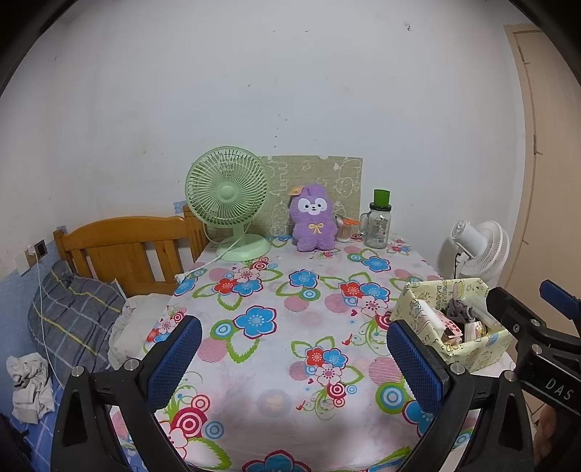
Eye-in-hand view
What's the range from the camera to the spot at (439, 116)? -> 62cm.
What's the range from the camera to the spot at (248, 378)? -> 30cm.
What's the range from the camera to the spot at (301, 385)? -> 29cm.
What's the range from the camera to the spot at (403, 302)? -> 33cm.
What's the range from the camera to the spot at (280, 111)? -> 62cm.
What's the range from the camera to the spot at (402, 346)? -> 9cm.
